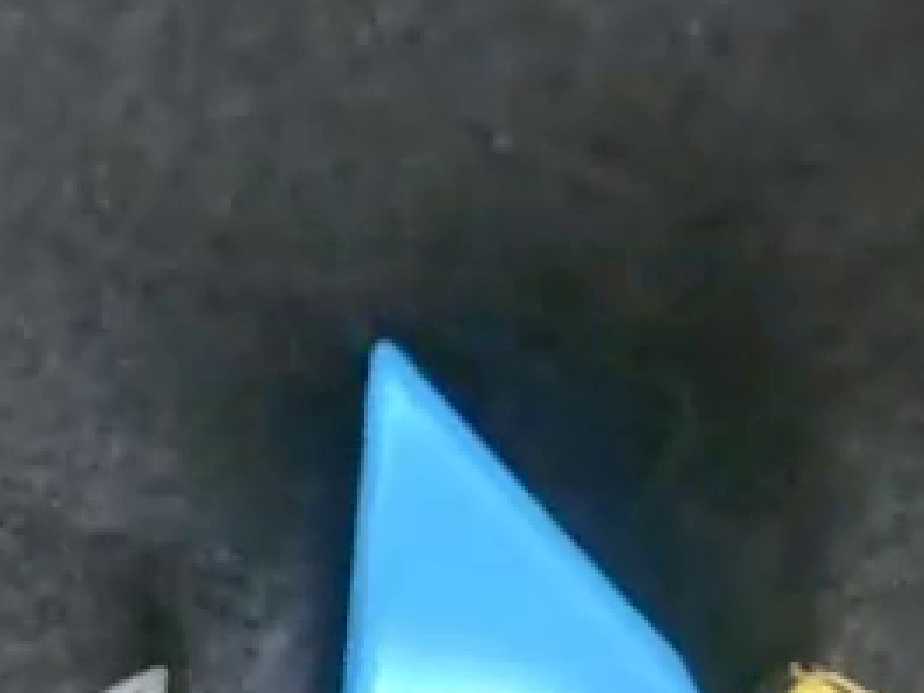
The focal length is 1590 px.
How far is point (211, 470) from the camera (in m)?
0.10
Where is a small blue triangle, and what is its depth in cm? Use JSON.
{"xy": [484, 652], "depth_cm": 10.7}
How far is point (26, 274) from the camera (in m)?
0.10
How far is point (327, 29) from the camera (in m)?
0.09
